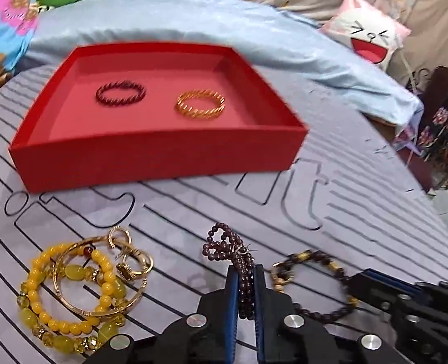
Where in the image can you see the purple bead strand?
(234, 264)

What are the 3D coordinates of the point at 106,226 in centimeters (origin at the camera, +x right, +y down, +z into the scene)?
(-8.4, 2.9, 16.2)

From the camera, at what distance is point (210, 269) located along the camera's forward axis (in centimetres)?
15.7

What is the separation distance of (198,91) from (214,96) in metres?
0.02

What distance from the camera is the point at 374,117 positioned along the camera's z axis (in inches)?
23.78

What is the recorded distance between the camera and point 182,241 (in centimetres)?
16.8

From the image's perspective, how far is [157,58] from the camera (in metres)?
0.33

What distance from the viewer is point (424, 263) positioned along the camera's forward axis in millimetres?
192

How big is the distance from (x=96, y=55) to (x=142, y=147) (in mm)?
244

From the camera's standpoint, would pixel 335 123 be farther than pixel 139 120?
Yes

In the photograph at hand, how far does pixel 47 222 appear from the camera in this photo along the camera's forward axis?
0.15 meters

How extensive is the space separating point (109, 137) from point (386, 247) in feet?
0.83

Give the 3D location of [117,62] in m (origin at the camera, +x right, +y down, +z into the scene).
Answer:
(-0.158, -0.179, 0.318)

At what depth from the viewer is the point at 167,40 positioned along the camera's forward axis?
0.44 meters

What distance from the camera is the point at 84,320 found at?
0.381 ft

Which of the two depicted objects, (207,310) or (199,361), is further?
(207,310)

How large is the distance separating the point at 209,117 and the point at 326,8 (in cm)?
125.7

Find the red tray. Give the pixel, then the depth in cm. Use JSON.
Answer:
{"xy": [163, 162], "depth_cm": 18.5}

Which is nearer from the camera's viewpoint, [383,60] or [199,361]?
[199,361]
